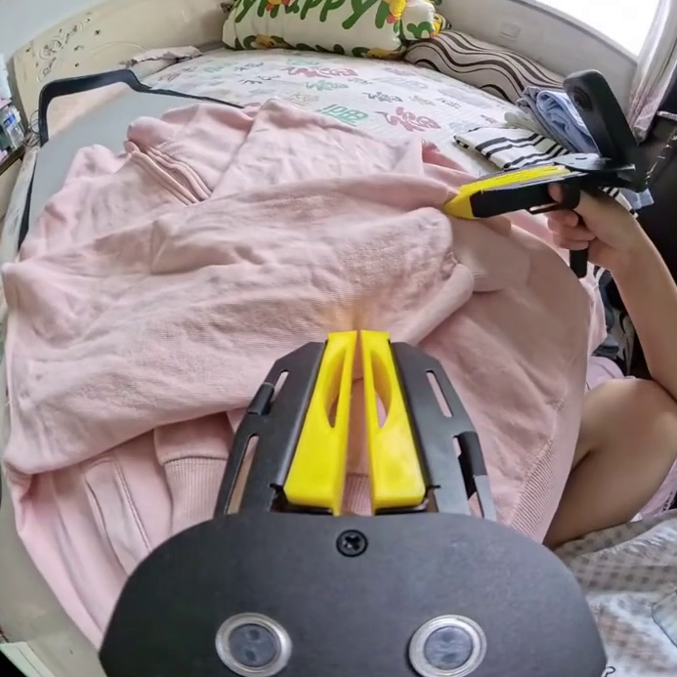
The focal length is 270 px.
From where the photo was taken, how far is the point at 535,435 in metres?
0.16

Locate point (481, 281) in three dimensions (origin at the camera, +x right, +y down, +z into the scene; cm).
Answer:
(11.5, -4.5, 19.9)

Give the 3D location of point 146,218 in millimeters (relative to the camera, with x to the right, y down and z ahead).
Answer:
(-207, -124, 233)

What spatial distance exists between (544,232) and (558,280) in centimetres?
9.5

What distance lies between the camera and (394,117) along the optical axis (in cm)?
42.3

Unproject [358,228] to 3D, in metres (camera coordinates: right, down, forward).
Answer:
(0.014, -0.080, 0.189)

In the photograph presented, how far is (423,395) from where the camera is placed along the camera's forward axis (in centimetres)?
8.7

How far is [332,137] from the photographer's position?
31.7cm

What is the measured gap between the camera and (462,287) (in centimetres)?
18.5

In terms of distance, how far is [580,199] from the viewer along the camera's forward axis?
0.502 ft

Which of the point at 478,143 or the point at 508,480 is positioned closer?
the point at 508,480

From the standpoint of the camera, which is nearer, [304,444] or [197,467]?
[304,444]

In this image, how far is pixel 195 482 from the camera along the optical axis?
0.13 m

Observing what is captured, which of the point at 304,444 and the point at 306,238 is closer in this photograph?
the point at 304,444

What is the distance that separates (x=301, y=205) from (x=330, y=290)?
0.09m

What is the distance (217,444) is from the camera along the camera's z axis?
13.9 centimetres

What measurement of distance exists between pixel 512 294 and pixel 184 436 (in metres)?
0.27

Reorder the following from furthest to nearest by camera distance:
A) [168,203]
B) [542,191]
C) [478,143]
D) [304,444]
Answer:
1. [478,143]
2. [168,203]
3. [542,191]
4. [304,444]

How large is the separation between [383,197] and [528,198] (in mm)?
122

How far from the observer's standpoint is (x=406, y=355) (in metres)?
0.10

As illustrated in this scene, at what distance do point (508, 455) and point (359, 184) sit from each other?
23.7 centimetres

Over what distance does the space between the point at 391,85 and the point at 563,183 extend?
711mm

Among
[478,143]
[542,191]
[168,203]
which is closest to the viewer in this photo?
[542,191]
